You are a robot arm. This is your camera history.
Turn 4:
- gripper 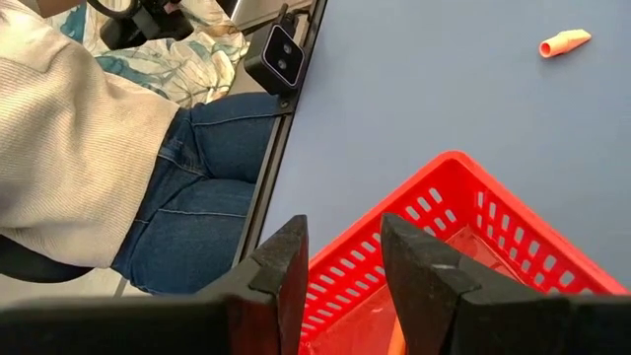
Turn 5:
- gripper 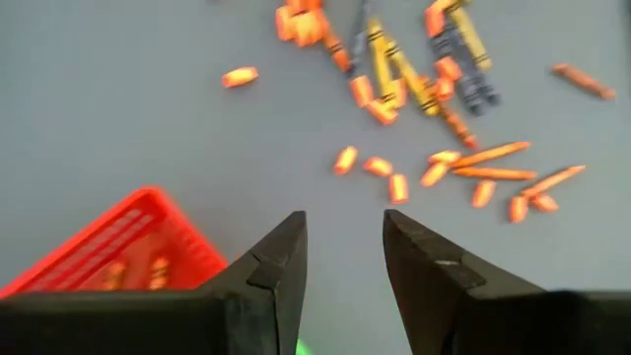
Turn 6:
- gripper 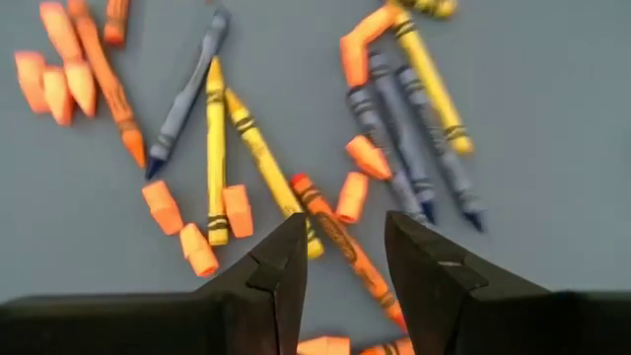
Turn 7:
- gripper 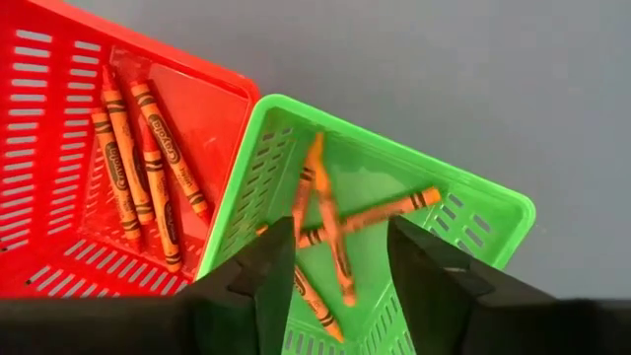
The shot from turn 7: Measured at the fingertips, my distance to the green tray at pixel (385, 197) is 0.075 metres.
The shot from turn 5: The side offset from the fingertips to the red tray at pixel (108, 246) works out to 0.136 metres to the left.
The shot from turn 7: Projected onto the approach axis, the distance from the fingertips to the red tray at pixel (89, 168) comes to 0.086 metres.
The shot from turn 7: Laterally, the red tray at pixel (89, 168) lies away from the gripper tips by 0.148 metres to the left.
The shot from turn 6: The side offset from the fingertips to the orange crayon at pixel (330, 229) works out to 0.003 metres to the left.
